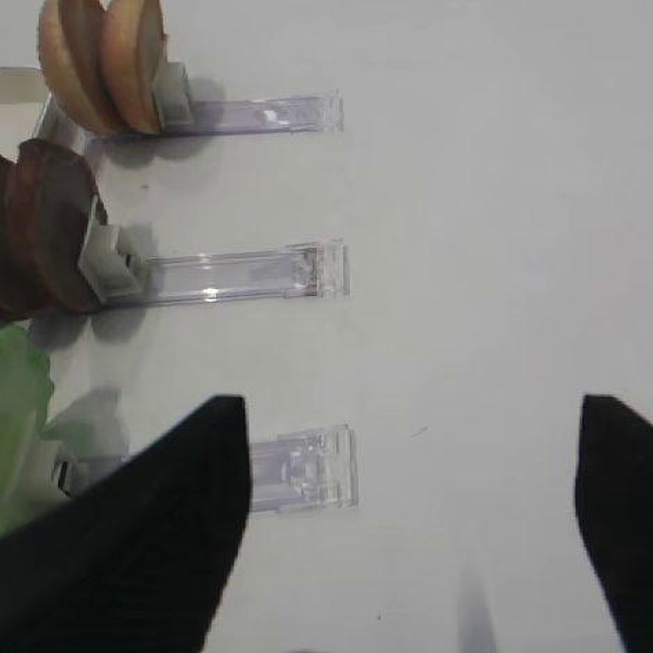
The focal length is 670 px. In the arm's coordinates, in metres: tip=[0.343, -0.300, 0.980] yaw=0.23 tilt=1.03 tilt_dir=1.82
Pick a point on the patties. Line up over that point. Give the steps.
Patties: at (38, 231)
Where the gripper would land: (419, 644)
Error right in the picture ≈ -0.162 m
Error up in the picture ≈ 0.144 m
Picture right, in the arm's axes = (cos(yaw), sin(yaw)) = (cos(0.23), sin(0.23)) = (0.974, 0.228)
Picture up, in the arm's axes = (-sin(yaw), cos(yaw)) = (-0.228, 0.974)
Move = error right × picture right + error up × picture up = -0.162 × (0.974, 0.228) + 0.144 × (-0.228, 0.974) = (-0.191, 0.103) m
New position = tip + move = (0.343, -0.300) + (-0.191, 0.103) = (0.152, -0.197) m
Length of the move = √((-0.191)² + 0.103²) = 0.217 m
Lined up to begin with (within 0.02 m)? 0.217 ≥ 0.02, so no
